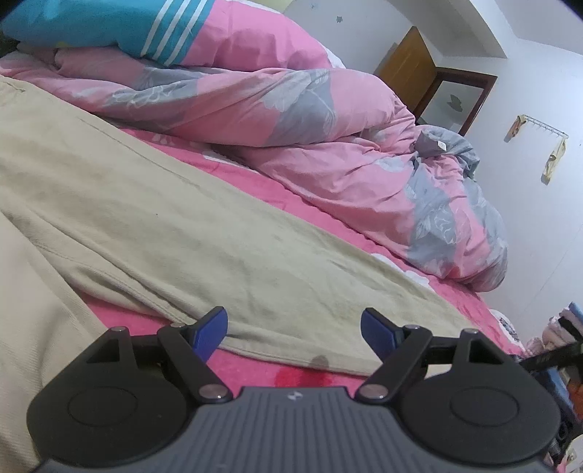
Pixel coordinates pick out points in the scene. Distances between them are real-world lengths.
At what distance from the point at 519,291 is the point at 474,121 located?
1423 mm

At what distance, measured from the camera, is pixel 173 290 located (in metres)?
0.133

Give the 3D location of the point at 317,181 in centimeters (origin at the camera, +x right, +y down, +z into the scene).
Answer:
(4.4, -12.3, 48.1)

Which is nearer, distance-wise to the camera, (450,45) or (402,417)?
(402,417)

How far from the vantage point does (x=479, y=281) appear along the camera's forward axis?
676mm

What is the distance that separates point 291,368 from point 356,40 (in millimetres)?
2693

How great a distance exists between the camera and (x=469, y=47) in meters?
1.762

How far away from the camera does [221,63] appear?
0.370 m

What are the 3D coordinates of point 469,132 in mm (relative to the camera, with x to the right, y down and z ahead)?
(1432, -947, 1726)

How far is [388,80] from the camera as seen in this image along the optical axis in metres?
1.937

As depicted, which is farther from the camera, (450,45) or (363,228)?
(450,45)

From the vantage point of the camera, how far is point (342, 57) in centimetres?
197.3

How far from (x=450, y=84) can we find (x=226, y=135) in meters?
2.922

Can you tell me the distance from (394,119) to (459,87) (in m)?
2.337

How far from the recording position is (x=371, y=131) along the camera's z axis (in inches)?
24.35

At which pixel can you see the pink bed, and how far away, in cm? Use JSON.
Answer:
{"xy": [251, 367], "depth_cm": 14.4}

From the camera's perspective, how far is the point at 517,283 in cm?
117.0

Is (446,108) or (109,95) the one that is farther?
(446,108)
